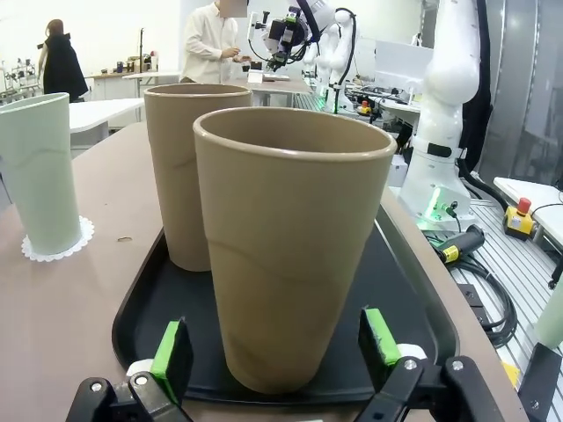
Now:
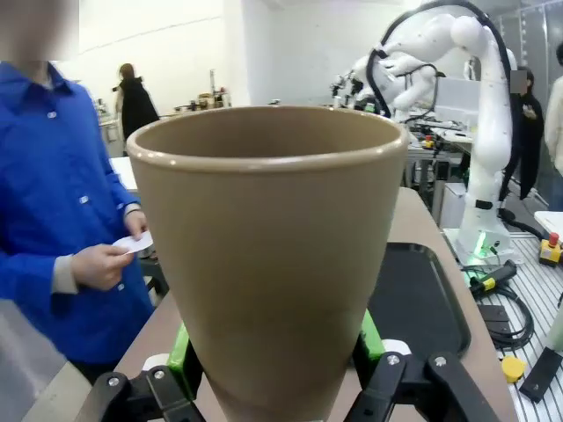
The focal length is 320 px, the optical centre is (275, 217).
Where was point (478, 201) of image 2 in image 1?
[431, 146]
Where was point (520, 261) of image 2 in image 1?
[483, 230]
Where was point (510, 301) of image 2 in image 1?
[479, 280]
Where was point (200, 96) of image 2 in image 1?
[129, 58]
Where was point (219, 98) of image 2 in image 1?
[147, 60]
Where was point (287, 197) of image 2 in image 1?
moved
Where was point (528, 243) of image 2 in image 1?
[488, 211]
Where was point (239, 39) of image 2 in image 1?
out of view
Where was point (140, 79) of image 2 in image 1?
[68, 36]
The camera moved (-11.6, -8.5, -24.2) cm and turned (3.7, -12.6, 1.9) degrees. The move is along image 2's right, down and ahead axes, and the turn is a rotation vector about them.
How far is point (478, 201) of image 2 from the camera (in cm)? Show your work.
In image 1: (431, 146)
Lens distortion: too large to triangulate
Depth: about 77.0 cm
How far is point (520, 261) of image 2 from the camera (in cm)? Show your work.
In image 1: (483, 230)
Lens distortion: too large to triangulate
Depth: about 77.3 cm
